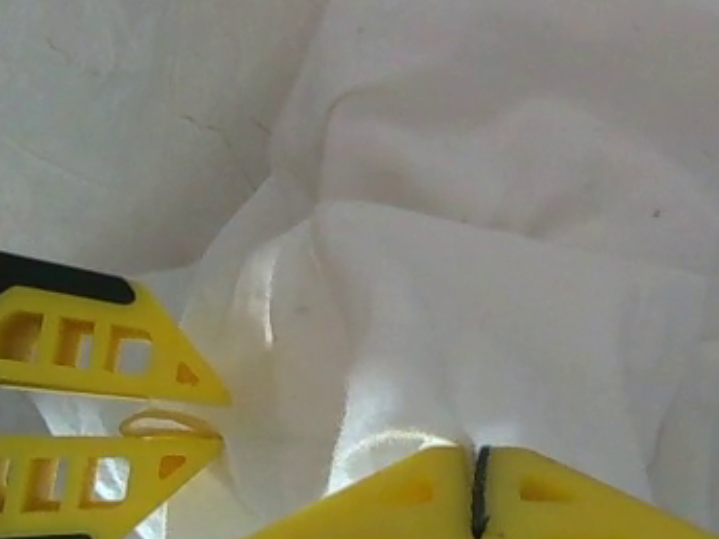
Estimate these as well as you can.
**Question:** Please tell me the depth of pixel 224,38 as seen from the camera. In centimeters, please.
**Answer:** Pixel 224,38 sits about 35.8 centimeters away.

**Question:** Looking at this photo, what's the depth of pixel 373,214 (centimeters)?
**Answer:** 20.3 centimeters.

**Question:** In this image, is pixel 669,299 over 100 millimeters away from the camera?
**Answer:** Yes

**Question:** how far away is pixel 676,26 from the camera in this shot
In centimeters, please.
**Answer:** Close to 23.8 centimeters.

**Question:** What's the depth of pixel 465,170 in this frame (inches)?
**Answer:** The depth is 9.1 inches.

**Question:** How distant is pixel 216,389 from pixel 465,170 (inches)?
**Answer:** Estimated: 3.5 inches.

